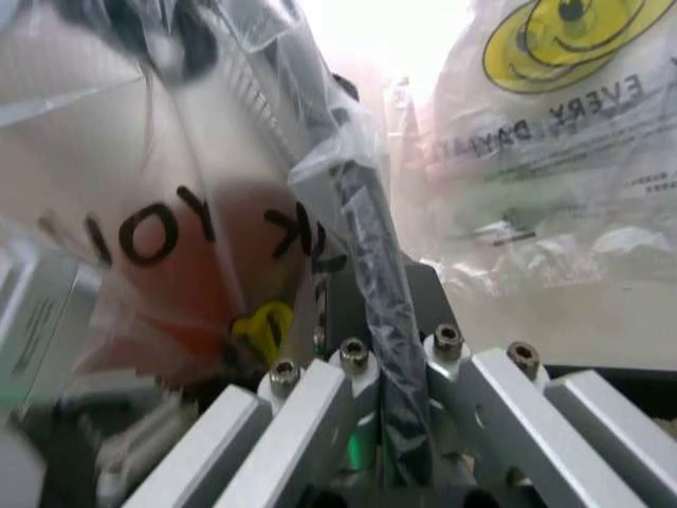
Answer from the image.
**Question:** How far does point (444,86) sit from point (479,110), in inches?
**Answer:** about 1.5 in

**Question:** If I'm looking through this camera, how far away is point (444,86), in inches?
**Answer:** about 13.3 in

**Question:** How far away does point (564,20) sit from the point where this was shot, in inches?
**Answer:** about 11.1 in

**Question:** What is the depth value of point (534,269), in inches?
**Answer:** about 12.9 in

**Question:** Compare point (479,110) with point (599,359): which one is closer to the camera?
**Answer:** point (479,110)

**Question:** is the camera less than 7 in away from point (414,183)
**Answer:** no

